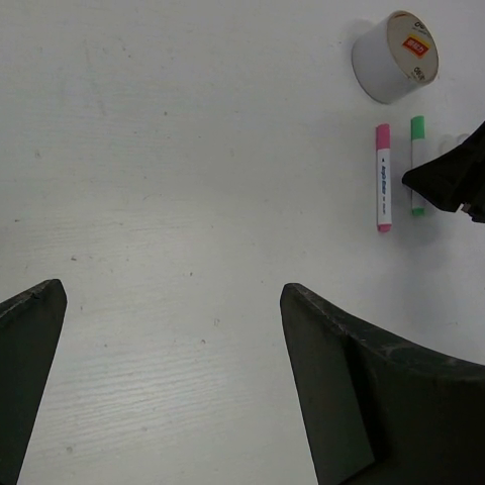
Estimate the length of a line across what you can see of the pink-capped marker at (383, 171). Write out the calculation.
Physical size ≈ 12.2 cm
Endpoints: (383, 124), (384, 231)
Apparent size = √((384 − 383)² + (231 − 124)²) = 107 px
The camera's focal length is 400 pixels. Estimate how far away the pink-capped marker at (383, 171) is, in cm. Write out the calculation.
Depth = focal length × physical size ÷ apparent size = 400 × 12.2 ÷ 107 = 45.6 cm
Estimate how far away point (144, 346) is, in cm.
30.3
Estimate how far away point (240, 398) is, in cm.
32.9
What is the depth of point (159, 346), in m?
0.31
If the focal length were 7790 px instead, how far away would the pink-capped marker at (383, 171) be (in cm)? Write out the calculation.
Depth = focal length × physical size ÷ apparent size = 7790 × 12.2 ÷ 107 = 888.2 cm
